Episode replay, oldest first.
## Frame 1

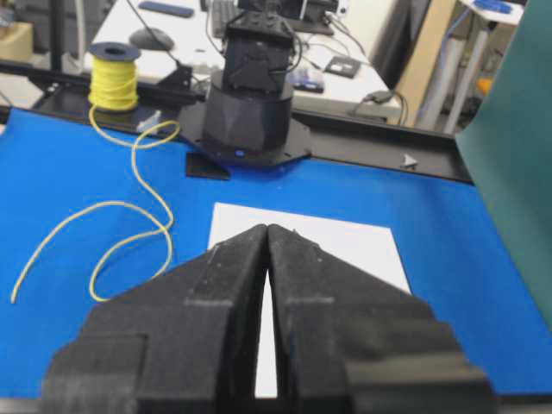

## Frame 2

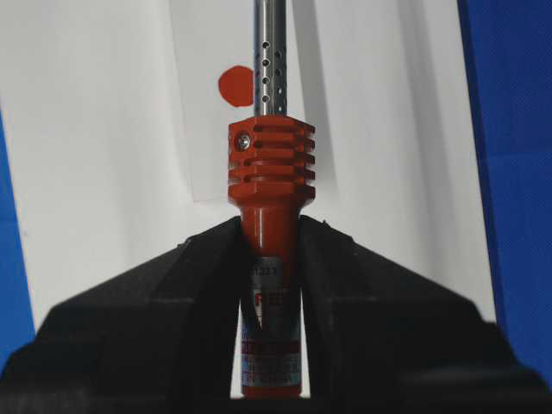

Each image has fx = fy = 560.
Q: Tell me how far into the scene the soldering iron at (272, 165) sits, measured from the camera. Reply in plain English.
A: From the lens, the soldering iron at (272, 165) is about 147 mm away.
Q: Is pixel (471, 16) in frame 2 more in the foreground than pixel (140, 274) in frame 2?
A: No
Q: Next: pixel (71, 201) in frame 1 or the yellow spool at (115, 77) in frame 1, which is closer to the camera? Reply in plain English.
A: Of pixel (71, 201) in frame 1 and the yellow spool at (115, 77) in frame 1, the camera is closer to pixel (71, 201) in frame 1.
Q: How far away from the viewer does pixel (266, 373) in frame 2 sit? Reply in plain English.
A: The scene depth at pixel (266, 373) in frame 2 is 142 mm.
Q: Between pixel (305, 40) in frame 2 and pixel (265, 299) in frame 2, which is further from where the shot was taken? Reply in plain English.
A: Between pixel (265, 299) in frame 2 and pixel (305, 40) in frame 2, the greater distance from the camera belongs to pixel (305, 40) in frame 2.
